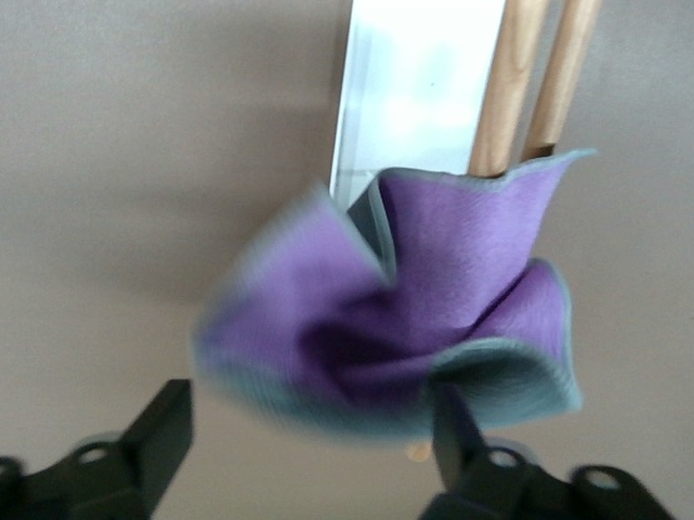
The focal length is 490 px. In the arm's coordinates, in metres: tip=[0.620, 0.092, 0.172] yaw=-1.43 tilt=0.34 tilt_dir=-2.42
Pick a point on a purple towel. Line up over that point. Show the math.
Purple towel: pixel (347, 310)
Spot straight below the gripper: (310, 396)
Error right in the image ~ 0.021 m
Error up in the image ~ 0.015 m
Image right, in the arm's axes = (cos(yaw), sin(yaw)) = (cos(-1.43), sin(-1.43)) = (0.140, -0.990)
Image up, in the arm's axes = (-sin(yaw), cos(yaw)) = (0.990, 0.140)
Move = error right * image right + error up * image up = 0.021 * (0.140, -0.990) + 0.015 * (0.990, 0.140) = (0.018, -0.019) m
Goal = tip + move = (0.620, 0.092) + (0.018, -0.019) = (0.638, 0.073) m
Length of the move = sqrt(0.018**2 + (-0.019)**2) = 0.026 m
Lined up to begin with (within 0.02 m)? 0.026 >= 0.02, so no
